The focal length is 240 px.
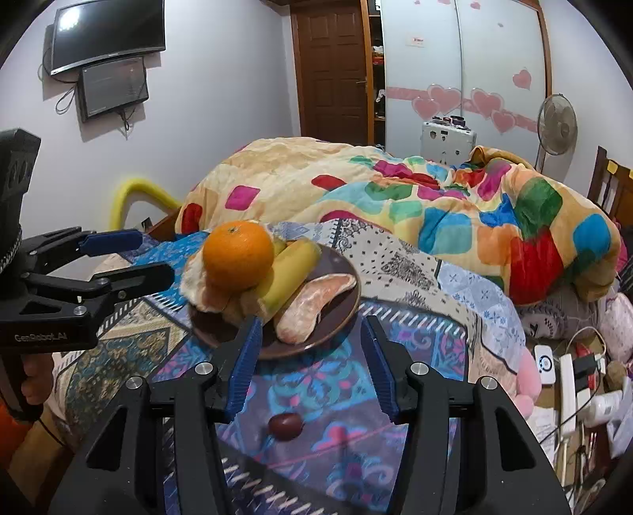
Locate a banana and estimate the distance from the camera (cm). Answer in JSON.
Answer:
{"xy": [289, 277], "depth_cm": 22.5}

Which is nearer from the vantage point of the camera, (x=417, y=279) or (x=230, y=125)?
(x=417, y=279)

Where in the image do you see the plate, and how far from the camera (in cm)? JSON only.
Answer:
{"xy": [340, 325], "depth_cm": 21.3}

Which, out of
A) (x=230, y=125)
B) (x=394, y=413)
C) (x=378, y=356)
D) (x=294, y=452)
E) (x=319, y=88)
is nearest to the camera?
(x=394, y=413)

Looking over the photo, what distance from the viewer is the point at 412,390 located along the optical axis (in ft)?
0.22

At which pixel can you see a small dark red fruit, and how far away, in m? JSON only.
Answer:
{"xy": [286, 426], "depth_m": 0.149}

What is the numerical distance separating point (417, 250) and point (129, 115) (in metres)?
1.45

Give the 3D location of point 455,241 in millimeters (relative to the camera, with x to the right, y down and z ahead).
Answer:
(290, -41, 423)

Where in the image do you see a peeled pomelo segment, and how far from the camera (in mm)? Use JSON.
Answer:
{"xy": [313, 309], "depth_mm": 222}

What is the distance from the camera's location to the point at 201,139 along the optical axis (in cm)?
142.1

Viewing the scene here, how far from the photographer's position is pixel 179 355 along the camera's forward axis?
0.707 ft

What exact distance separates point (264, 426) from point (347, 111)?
8.712 ft

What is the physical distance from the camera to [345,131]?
2.30 m

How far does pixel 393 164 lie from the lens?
2.824 feet

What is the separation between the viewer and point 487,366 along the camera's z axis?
0.976 ft

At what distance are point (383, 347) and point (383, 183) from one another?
0.65 meters

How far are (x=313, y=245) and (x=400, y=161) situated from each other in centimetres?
84.7

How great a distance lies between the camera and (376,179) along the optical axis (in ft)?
2.27

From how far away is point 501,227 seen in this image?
40.4 cm

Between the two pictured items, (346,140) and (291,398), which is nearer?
(291,398)

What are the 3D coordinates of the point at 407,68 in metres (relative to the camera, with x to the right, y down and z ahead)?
(0.741, -1.468, 1.303)
